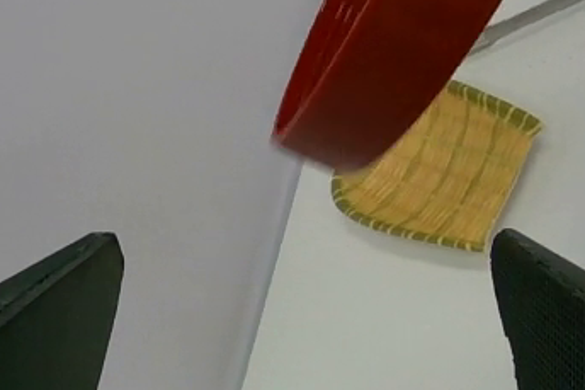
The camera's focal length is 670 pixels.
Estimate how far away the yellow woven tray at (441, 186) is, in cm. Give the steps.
Actual span: about 15.9 cm
Opposite edges: (398, 236), (469, 86)
Span in the image = sqrt((469 - 398)^2 + (236 - 86)^2) = 166 px
Depth = focal length * actual span / span in the image = 670 * 15.9 / 166 = 64.2 cm
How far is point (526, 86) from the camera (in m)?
0.636
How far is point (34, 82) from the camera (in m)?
0.613
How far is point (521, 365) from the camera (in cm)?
12.9
